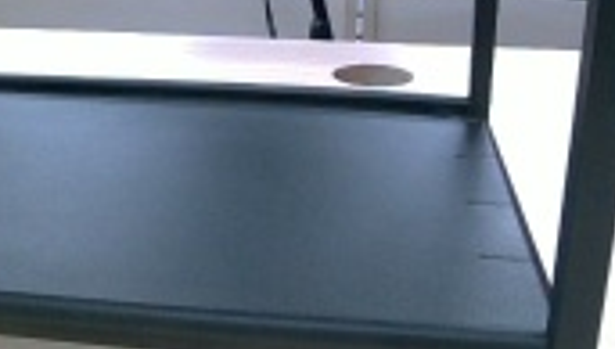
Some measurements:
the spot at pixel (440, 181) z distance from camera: 32.4 cm.
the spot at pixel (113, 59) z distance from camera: 52.0 cm.
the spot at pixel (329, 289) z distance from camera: 24.3 cm.
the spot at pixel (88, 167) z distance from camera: 32.2 cm.
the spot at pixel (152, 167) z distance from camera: 32.5 cm.
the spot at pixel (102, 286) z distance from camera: 23.9 cm.
